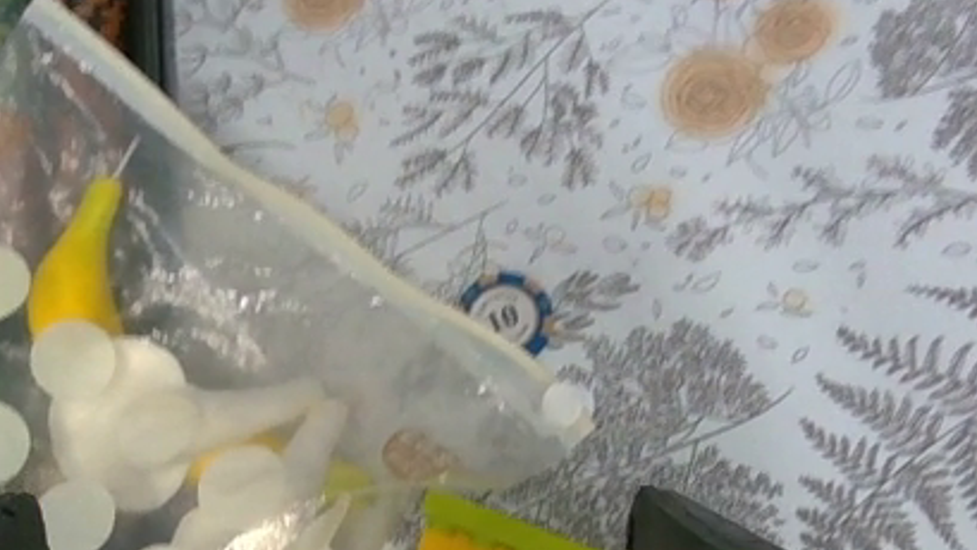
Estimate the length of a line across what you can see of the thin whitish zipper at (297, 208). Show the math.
Actual size ≈ 21.8 cm
Edge pixels: (30, 7), (484, 349)
Size in pixels = sqrt((484 - 30)^2 + (349 - 7)^2) = 568 px
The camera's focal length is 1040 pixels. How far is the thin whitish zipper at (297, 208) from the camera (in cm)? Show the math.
Distance from the camera = focal length * actual size / size in pixels = 1040 * 21.8 / 568 = 39.9 cm
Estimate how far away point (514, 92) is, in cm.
44.2
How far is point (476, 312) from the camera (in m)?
0.42
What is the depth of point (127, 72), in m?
0.39
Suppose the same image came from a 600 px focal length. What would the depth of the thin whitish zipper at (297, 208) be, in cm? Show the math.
Distance from the camera = focal length * actual size / size in pixels = 600 * 21.8 / 568 = 23.0 cm
